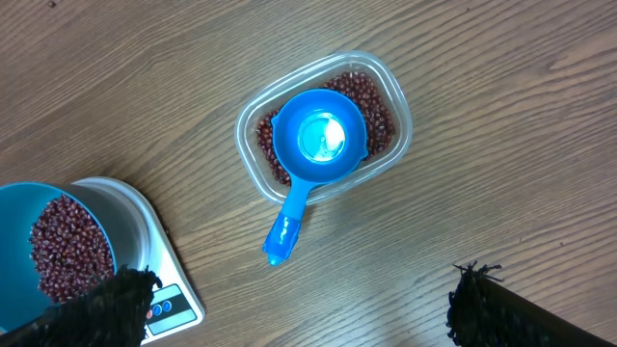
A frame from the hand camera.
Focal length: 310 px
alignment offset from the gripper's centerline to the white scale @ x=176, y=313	16 centimetres to the left, then 25 centimetres down
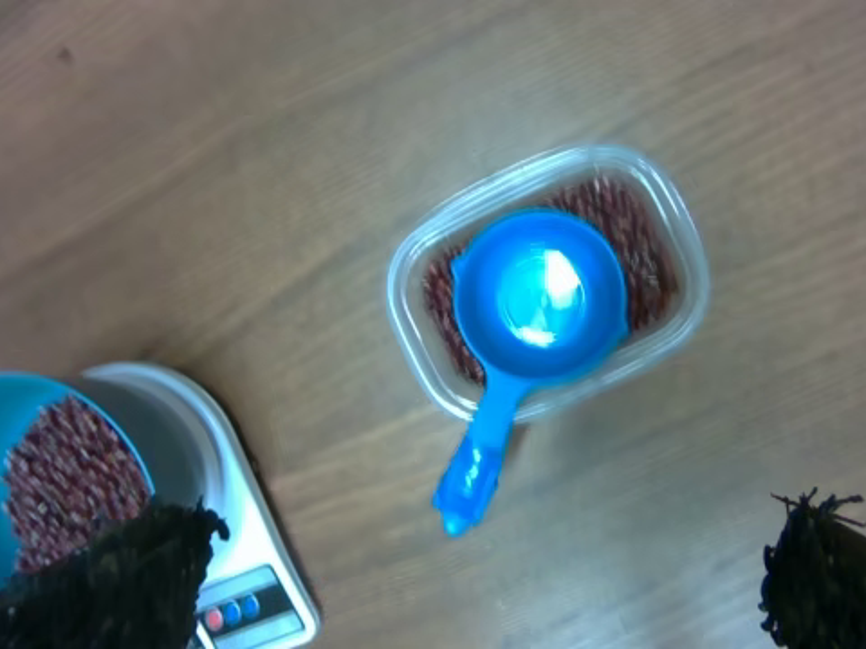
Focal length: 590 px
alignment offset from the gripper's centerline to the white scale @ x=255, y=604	16 centimetres to the left, then 26 centimetres down
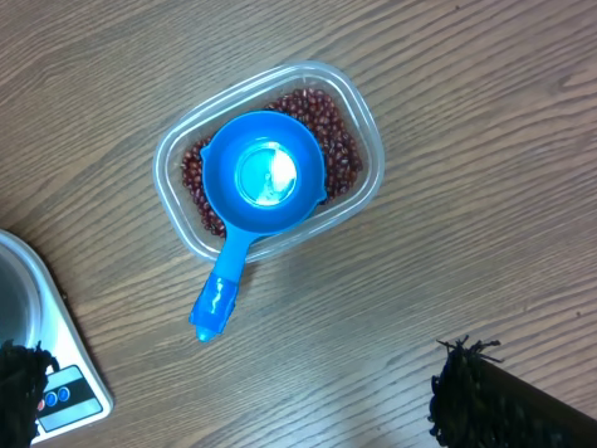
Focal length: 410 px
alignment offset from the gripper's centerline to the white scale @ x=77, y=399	16 centimetres to the left, then 25 centimetres down
